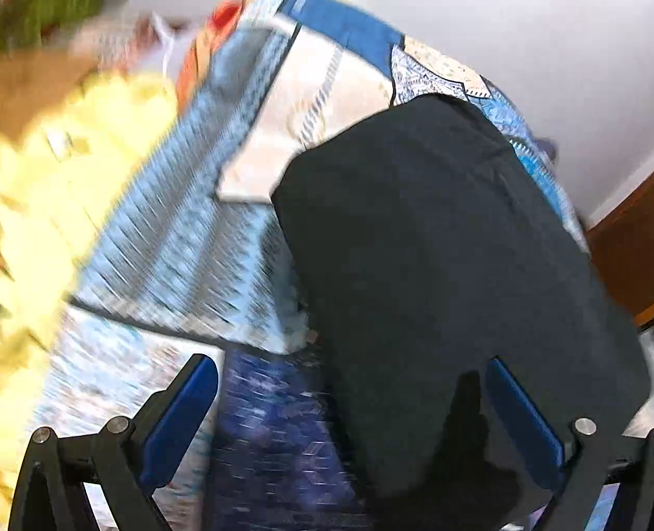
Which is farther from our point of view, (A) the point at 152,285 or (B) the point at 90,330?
(A) the point at 152,285

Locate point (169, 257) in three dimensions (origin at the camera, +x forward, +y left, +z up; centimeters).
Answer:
(23.4, 12.7, 0.6)

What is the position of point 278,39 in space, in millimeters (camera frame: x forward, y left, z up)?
(327, 67, 285)

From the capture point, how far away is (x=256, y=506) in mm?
132

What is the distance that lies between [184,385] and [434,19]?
1384mm

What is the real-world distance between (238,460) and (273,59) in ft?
1.311

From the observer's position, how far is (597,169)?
1337 mm

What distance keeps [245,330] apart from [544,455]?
0.649 ft

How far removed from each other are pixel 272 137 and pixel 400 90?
230mm

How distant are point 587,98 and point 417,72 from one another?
131.8 cm

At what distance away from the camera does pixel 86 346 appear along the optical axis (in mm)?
163

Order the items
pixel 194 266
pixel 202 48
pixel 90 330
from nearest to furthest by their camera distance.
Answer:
1. pixel 90 330
2. pixel 194 266
3. pixel 202 48

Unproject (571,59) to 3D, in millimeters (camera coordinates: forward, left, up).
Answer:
(878, -1072, 944)

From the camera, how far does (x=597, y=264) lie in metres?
1.556

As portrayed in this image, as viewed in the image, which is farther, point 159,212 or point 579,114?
point 579,114

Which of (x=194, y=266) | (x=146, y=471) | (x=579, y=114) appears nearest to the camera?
(x=146, y=471)

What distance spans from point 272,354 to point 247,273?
71 mm

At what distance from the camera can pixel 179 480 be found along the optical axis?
0.454 ft

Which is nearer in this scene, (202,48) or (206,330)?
(206,330)

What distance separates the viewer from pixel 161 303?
0.209m

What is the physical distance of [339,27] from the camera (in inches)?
15.16

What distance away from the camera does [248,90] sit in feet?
1.089

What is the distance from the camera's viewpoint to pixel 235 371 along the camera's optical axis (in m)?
0.195
